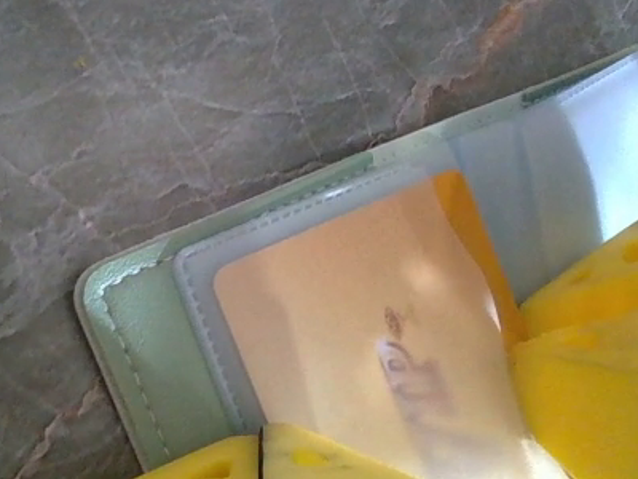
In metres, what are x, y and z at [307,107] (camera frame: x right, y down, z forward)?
(-0.002, -0.024, 0.112)

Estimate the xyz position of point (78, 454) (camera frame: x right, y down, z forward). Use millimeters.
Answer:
(-33, 29, 84)

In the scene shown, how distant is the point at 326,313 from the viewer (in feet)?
0.34

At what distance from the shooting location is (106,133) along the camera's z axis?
91 mm

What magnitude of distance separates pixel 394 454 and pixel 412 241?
0.122ft

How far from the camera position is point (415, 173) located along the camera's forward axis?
0.395ft

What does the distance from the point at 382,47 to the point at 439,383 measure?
0.214ft

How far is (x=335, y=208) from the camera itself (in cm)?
10.9

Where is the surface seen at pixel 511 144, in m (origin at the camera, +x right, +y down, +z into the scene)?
(0.040, -0.020, 0.136)

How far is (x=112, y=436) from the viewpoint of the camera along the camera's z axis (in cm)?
8.7

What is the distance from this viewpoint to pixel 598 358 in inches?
3.97

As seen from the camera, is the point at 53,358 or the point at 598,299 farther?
the point at 598,299

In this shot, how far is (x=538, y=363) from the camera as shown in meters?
0.11

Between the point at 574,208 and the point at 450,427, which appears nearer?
the point at 450,427

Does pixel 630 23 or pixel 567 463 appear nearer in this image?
pixel 567 463

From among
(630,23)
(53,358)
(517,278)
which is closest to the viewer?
(53,358)

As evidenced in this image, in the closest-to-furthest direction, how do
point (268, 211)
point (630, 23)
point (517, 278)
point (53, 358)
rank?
point (53, 358) < point (268, 211) < point (517, 278) < point (630, 23)

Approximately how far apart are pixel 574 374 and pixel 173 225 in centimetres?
6.9

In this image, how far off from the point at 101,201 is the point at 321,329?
0.04 m

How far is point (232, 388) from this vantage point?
94 millimetres

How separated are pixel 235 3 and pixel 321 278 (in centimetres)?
4.9

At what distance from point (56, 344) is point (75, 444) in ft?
0.05

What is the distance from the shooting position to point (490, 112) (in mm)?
138
